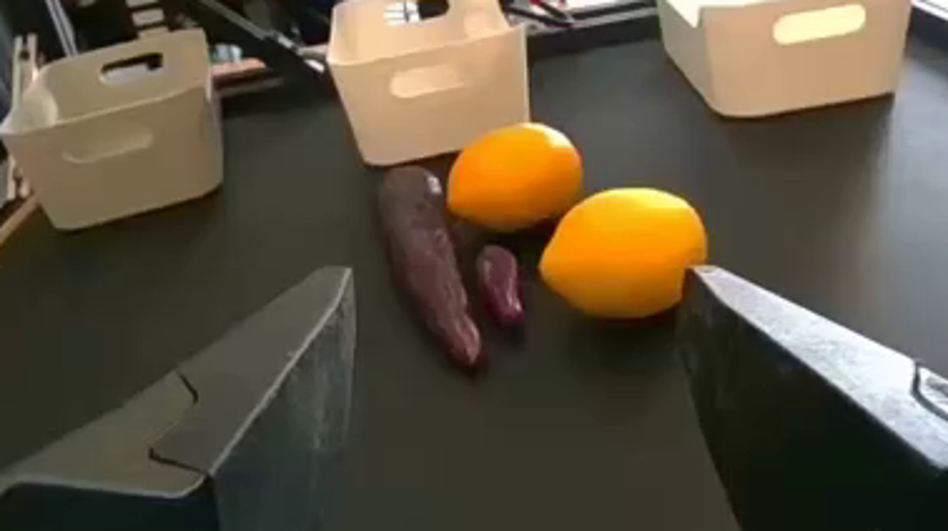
Operator: Please work out how wide the orange fruit at x=517, y=169 is.
Robot: 3.0 inches
Operator: Can you tell how far the orange fruit at x=517, y=169 is from the camera?
Robot: 17.3 inches
